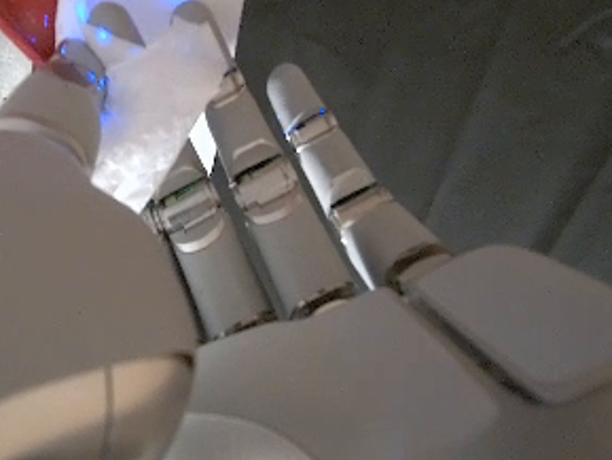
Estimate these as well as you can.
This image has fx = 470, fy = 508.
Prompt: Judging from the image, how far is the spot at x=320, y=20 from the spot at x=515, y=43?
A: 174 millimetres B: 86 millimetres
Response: A: 174 millimetres

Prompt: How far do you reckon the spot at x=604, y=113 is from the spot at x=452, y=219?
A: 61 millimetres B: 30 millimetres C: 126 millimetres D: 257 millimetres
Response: C: 126 millimetres

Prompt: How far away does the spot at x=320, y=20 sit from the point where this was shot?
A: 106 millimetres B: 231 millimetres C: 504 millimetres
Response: C: 504 millimetres

